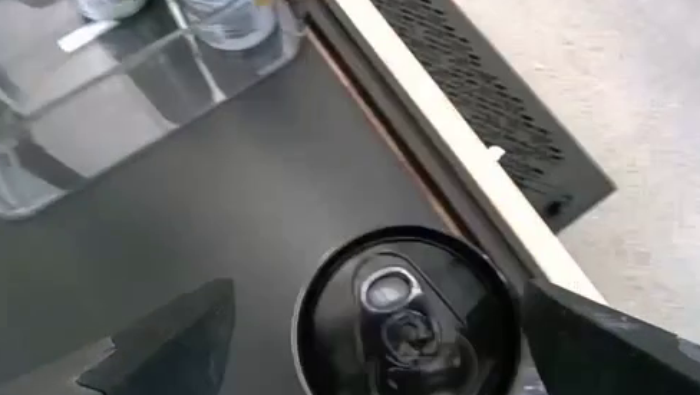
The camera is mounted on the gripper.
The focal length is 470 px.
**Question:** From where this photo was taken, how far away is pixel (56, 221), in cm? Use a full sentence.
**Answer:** The camera sees pixel (56, 221) at a depth of 27.3 cm.

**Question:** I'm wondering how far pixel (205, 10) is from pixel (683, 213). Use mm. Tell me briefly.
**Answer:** Straight-line distance, pixel (683, 213) to pixel (205, 10): 1278 mm.

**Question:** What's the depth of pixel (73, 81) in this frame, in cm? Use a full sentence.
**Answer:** Pixel (73, 81) lies at roughly 29.9 cm from the camera.

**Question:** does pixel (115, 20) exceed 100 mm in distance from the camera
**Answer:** yes

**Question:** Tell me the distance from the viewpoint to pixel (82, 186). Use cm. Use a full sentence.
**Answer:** Pixel (82, 186) sits 28.0 cm from the camera.

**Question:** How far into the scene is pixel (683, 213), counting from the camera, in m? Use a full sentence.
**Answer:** In this image, the depth of pixel (683, 213) is roughly 1.163 m.

